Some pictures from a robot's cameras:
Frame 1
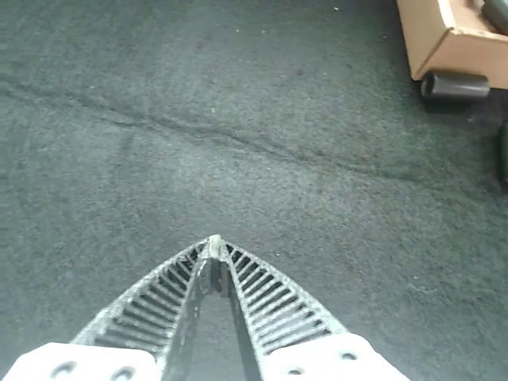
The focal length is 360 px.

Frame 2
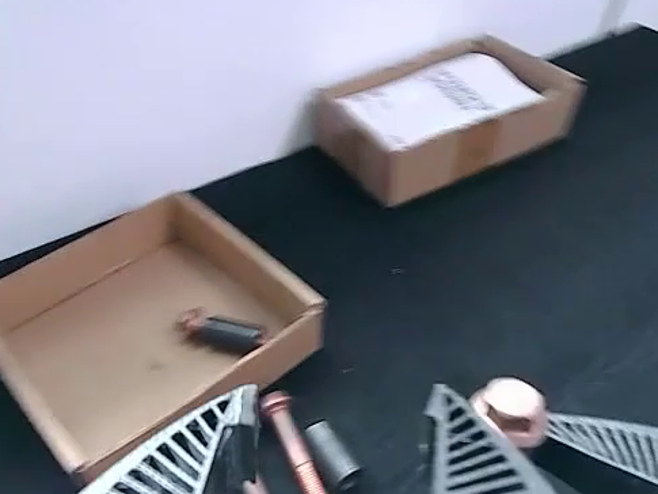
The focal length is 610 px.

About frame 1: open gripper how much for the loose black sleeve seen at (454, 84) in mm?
17
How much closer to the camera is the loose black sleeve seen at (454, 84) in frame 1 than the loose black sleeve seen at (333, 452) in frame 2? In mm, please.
109
